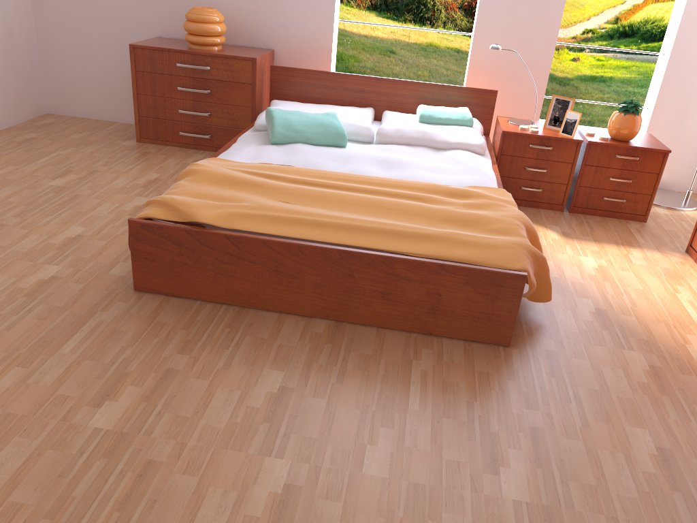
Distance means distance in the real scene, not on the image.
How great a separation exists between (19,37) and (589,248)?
3.84 meters

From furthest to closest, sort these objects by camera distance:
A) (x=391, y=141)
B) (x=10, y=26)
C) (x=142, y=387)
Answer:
(x=10, y=26), (x=391, y=141), (x=142, y=387)

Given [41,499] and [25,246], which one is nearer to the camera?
[41,499]

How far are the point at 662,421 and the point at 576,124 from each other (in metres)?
1.90

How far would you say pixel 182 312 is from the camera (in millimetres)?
2204

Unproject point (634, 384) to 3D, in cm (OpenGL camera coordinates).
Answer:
(97, -42, -204)

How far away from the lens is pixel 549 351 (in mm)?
2179

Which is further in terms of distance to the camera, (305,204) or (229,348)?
(305,204)

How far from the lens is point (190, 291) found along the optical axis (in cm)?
228

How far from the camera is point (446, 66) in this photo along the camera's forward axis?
5889mm

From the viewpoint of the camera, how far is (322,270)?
2.15 m

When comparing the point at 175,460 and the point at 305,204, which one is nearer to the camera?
the point at 175,460

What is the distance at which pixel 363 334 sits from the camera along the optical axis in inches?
85.6

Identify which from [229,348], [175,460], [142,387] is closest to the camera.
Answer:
[175,460]

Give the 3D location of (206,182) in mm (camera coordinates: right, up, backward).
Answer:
(-590, 327, -2509)

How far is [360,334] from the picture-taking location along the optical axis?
217 centimetres

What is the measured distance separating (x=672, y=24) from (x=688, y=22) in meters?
0.12

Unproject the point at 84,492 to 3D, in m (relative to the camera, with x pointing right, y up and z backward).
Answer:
(-0.64, -0.56, -1.46)

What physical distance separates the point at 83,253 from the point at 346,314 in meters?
1.18

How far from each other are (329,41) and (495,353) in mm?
2605

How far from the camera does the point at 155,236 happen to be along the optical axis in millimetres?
2194

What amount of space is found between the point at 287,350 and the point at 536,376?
0.85 meters

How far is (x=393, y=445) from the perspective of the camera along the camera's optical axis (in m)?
1.69
